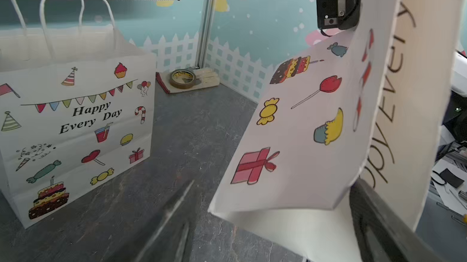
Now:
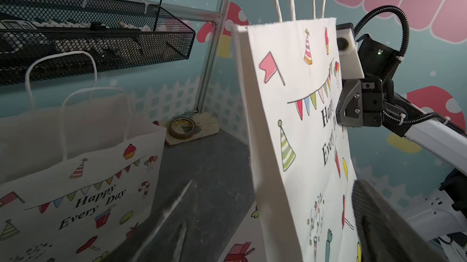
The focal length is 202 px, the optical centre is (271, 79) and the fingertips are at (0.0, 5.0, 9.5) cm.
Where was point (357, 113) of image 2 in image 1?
[341, 16]
